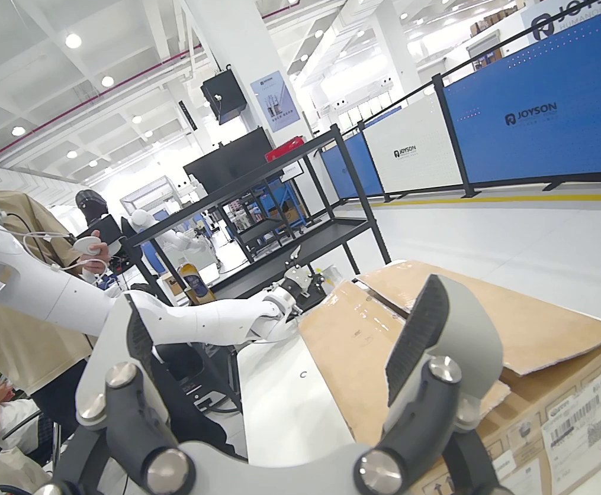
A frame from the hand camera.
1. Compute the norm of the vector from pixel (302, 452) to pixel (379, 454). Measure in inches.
About 17.8 in
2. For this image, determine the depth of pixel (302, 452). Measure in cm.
About 42.1 cm
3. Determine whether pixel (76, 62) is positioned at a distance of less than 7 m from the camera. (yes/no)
Yes
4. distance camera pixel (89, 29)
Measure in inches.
About 155.4 in
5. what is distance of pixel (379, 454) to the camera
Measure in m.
About 0.060 m
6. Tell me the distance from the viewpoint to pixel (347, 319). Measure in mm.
About 418 mm
